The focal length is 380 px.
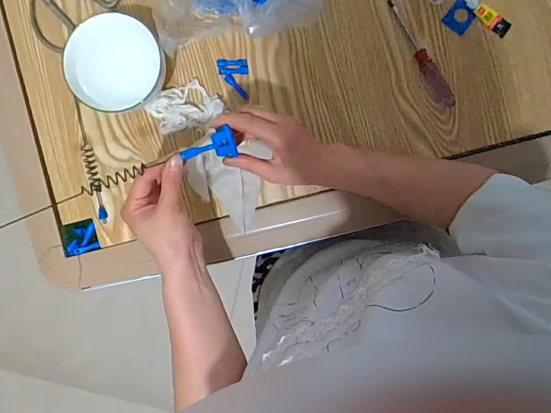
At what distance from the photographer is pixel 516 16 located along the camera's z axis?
0.435m

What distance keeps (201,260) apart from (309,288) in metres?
0.151

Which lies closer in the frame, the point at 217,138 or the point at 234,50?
the point at 217,138

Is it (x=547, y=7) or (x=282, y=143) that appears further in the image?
(x=547, y=7)

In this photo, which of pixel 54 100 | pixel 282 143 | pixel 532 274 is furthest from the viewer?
pixel 54 100

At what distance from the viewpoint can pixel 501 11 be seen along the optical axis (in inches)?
17.43

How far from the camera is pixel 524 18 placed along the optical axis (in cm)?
42.9

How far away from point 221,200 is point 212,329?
157 mm

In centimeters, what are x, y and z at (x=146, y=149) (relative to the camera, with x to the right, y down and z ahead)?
(-16.5, -7.4, 49.7)

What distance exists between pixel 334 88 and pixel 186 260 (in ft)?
0.896

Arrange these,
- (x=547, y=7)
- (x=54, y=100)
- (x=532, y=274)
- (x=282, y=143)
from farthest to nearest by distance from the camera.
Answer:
(x=54, y=100)
(x=547, y=7)
(x=282, y=143)
(x=532, y=274)

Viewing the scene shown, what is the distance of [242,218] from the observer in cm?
49.7

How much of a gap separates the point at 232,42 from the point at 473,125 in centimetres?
32.3

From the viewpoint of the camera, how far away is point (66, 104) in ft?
1.647

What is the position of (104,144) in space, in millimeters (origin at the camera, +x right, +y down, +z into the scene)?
(-222, -81, 503)

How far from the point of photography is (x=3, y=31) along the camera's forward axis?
50.5 cm

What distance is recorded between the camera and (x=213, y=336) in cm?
42.3

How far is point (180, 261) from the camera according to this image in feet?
1.278

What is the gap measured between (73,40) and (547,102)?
22.38 inches

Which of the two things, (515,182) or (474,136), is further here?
(474,136)

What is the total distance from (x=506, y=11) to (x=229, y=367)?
53.5 centimetres

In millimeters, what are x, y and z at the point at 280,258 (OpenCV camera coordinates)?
(9, 87, 649)

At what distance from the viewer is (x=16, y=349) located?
1647mm
